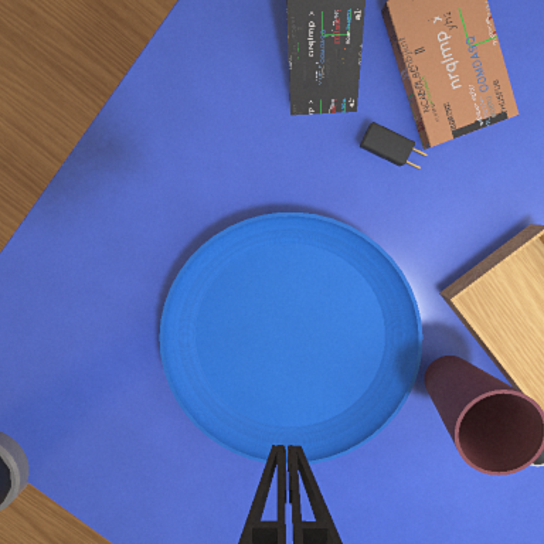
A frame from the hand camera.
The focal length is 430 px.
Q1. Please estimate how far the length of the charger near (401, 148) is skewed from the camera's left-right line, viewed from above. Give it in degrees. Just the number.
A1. 25

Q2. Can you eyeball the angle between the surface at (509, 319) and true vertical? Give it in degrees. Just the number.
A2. 90

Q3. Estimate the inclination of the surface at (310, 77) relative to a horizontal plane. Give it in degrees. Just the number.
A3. 33

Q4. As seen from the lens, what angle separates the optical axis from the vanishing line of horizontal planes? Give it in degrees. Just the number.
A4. 81

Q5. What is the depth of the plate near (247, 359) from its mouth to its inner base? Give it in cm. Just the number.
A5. 2.1

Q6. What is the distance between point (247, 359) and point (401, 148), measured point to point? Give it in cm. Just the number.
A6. 25.3

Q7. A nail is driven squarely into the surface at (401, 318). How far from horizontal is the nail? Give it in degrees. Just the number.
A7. 55

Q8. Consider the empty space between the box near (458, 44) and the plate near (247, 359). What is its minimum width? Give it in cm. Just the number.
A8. 9.7

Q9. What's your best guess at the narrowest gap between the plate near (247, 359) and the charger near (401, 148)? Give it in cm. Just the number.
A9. 7.1

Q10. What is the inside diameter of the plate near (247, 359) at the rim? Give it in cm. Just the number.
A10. 24.7

